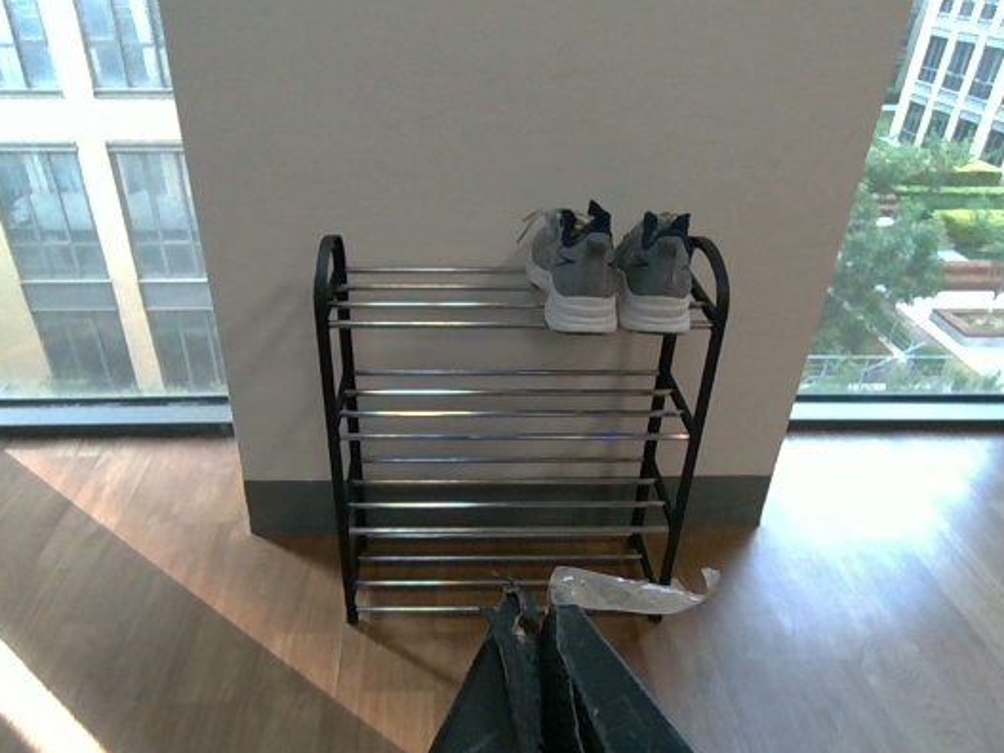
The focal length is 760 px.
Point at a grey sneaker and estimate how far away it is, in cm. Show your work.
Location: (652, 252)
Endpoints: (652, 214), (652, 330)
Span in pixels = 330 - 214 = 116 px
Actual span ≈ 12.5 cm
Depth = focal length * actual span / span in pixels = 760 * 12.5 / 116 = 81.9 cm
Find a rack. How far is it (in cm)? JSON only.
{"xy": [492, 466], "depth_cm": 123.9}
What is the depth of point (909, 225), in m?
1.441
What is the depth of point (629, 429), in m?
1.218
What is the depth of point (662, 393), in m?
1.063
